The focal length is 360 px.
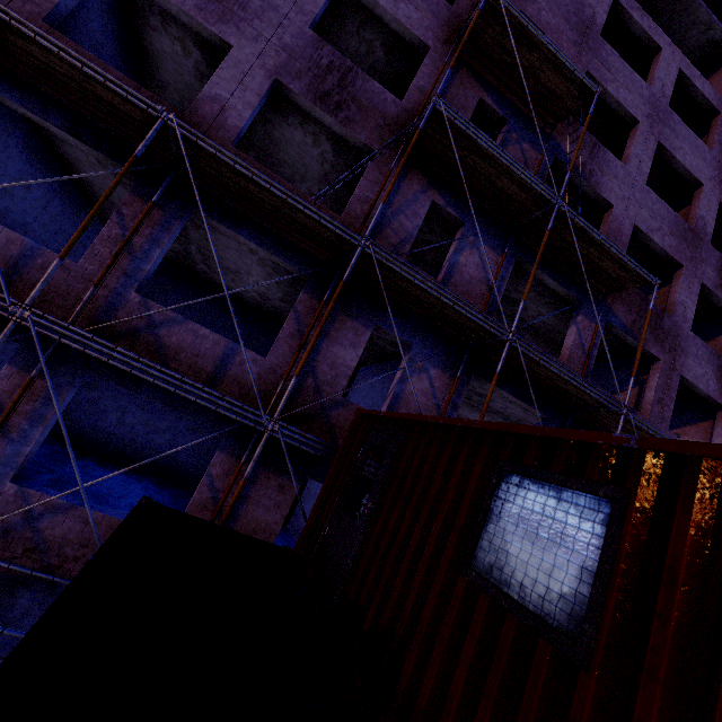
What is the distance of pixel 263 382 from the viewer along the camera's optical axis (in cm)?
802

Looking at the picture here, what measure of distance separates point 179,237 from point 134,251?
172 inches

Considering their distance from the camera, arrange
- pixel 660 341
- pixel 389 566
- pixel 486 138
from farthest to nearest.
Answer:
pixel 660 341
pixel 486 138
pixel 389 566

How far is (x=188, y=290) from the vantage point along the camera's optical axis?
15.1 meters

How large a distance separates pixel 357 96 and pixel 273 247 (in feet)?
15.9

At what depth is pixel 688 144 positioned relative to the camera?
1445cm

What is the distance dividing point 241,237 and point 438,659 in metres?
8.12

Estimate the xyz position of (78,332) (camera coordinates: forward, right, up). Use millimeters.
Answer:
(5477, -4287, 436)

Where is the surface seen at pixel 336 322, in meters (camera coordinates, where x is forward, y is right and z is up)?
(8.73, -0.59, 0.94)

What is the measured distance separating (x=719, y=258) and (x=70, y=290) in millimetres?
21482

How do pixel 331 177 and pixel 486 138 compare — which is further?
pixel 331 177

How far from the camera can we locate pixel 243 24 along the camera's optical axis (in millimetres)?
8602

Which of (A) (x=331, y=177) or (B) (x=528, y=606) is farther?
(A) (x=331, y=177)

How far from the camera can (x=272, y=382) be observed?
8086 mm

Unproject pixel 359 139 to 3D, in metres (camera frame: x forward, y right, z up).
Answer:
(9.41, -0.04, 5.78)

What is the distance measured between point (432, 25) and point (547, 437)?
42.8 ft

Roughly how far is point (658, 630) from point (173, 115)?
8.40 m

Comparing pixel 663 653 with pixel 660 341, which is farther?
pixel 660 341

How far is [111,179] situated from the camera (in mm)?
9500

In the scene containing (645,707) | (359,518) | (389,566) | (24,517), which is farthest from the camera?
(24,517)

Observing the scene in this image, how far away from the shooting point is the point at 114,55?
9961 millimetres

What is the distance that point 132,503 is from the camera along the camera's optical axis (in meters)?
10.6

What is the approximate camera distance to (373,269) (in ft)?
26.9
